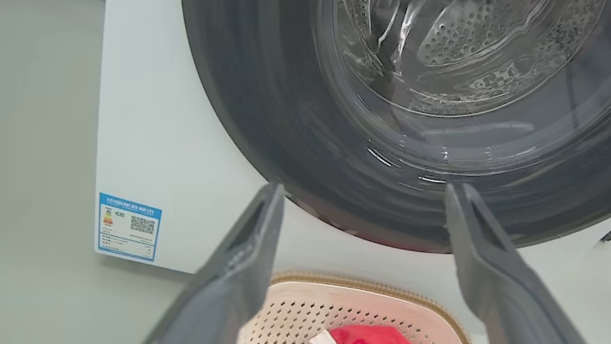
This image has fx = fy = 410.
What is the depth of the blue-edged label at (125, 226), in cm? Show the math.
Real size ~ 6.9 cm
Endpoints: (100, 221), (157, 233)
Size in pixels = sqrt((157 - 100)**2 + (233 - 221)**2) = 58 px
Distance from the camera = focal length * real size / size in pixels = 410 * 6.9 / 58 = 48.8 cm
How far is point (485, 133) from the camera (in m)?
0.441
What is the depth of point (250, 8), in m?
0.309
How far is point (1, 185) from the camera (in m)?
0.570
